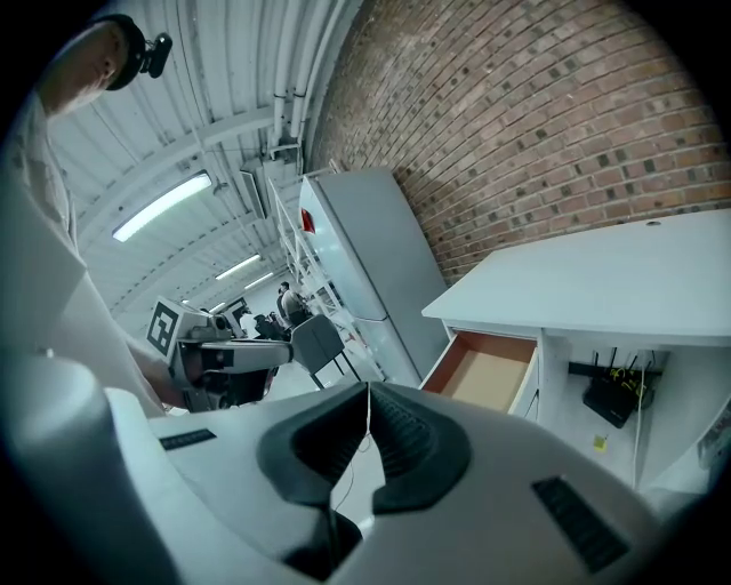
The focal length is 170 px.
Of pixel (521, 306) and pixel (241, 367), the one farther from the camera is pixel (521, 306).
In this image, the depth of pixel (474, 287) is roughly 54.4 cm.
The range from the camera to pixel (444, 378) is 55.6 cm.
